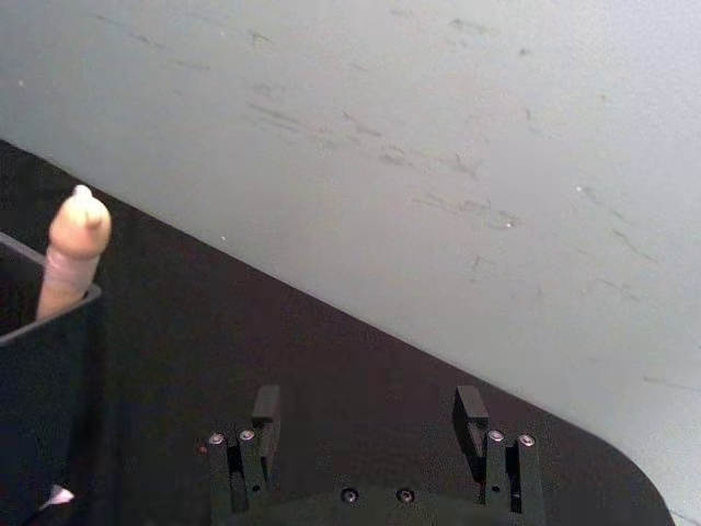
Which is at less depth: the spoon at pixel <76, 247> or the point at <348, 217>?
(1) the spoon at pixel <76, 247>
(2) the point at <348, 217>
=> (1)
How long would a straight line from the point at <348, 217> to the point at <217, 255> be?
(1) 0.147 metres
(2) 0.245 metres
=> (1)
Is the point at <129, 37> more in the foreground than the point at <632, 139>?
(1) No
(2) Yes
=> (1)
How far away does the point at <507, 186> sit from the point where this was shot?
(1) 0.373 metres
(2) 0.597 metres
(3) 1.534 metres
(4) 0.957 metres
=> (1)
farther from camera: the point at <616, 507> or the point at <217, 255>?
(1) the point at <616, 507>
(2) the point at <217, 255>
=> (2)
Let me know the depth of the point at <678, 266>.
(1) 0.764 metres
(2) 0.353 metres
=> (2)
